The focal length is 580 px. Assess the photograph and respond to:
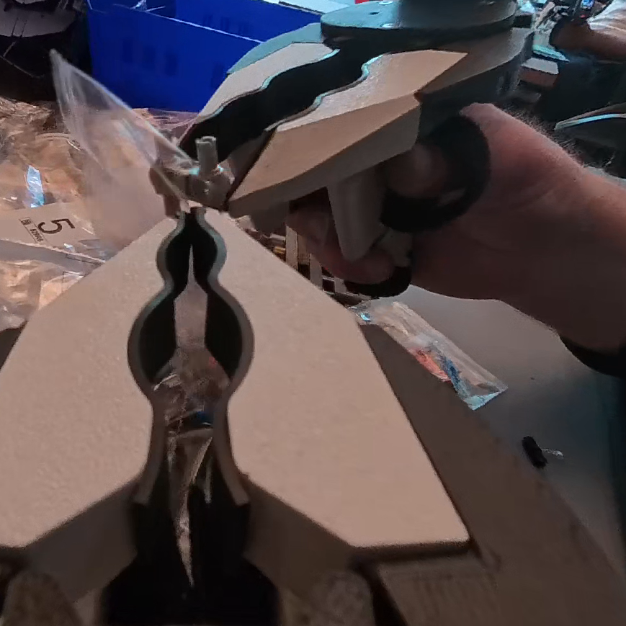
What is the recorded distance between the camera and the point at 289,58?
0.677 ft

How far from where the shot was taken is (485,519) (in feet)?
0.240

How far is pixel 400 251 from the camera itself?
9.76 inches

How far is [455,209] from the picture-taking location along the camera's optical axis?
0.691ft

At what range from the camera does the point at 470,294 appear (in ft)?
0.983

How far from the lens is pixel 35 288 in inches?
9.84

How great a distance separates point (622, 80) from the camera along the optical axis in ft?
5.601

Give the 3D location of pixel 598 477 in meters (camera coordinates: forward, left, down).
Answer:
(0.327, -0.134, 0.078)

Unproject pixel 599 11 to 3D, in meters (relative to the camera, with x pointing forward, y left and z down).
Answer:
(1.852, -0.806, -0.898)

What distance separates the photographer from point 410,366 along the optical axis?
0.093 meters

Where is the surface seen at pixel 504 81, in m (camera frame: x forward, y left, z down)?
(0.193, -0.057, -0.074)

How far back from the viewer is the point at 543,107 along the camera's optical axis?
5.538 ft
